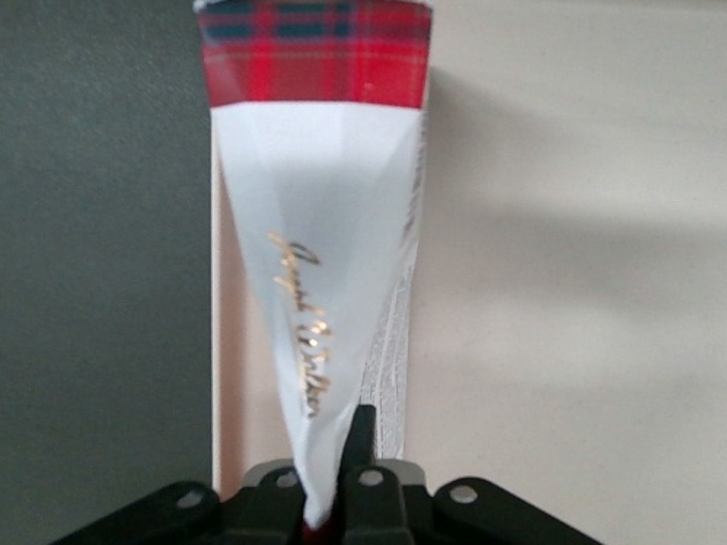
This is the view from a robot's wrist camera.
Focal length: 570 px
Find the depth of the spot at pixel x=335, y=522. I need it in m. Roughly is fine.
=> 0.12 m
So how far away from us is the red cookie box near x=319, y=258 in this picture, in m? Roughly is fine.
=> 0.11 m
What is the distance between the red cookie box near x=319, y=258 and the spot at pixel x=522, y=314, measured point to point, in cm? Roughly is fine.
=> 13 cm
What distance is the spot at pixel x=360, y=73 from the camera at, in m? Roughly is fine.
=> 0.10 m
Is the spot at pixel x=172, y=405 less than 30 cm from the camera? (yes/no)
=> yes
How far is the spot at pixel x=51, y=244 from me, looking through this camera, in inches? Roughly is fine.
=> 8 in
